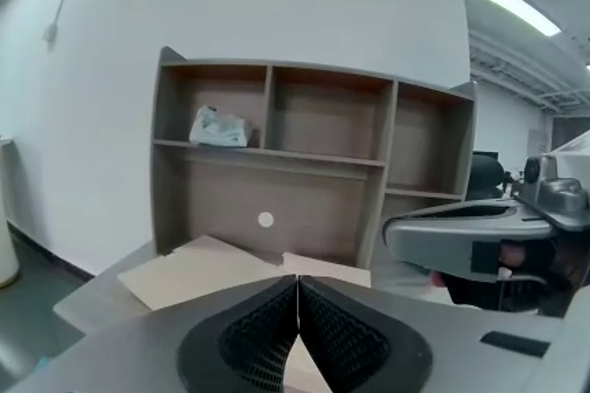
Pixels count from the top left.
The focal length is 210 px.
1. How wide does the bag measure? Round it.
13 cm
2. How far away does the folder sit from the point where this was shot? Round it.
48 cm
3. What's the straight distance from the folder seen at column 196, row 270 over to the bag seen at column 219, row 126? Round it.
37 cm
